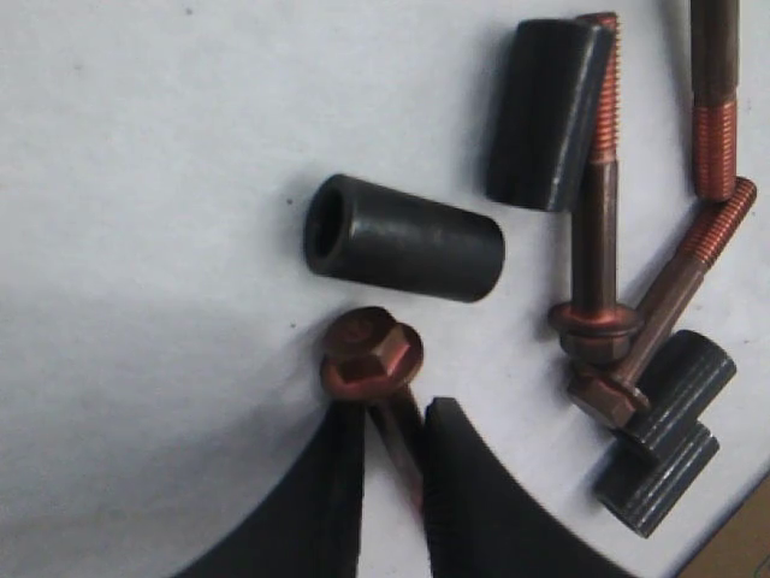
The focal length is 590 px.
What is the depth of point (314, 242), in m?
0.104
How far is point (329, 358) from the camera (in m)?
0.112
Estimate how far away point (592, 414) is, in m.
0.149
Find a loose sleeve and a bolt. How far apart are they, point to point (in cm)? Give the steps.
Loose sleeve: at (403, 236), depth ≈ 10.2 cm
Bolt: at (371, 352), depth ≈ 10.6 cm
Gap in the image plane ≈ 2.1 cm
Depth gap = 10.6 - 10.2 = 0.4 cm
Straight-line distance = sqrt(gap in the image plane^2 + depth gap^2) = sqrt(2.1^2 + 0.4^2) = 2.1 cm
